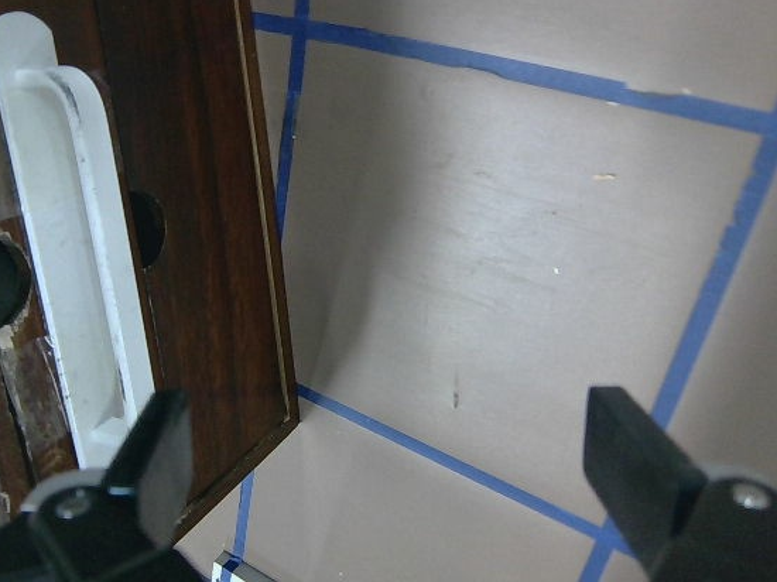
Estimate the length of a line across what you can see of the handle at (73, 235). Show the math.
Actual size ~ 3.9 cm
Opposite edges: (29, 245), (125, 224)
Apparent size = sqrt((125 - 29)**2 + (245 - 224)**2) = 98 px
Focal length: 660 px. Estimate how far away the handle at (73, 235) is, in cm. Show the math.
Depth = focal length * actual size / apparent size = 660 * 3.9 / 98 = 26.3 cm
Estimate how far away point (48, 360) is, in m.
0.272
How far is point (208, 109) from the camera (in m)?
0.351
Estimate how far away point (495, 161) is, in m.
0.337
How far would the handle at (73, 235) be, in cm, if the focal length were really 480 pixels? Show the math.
Depth = focal length * actual size / apparent size = 480 * 3.9 / 98 = 19.1 cm
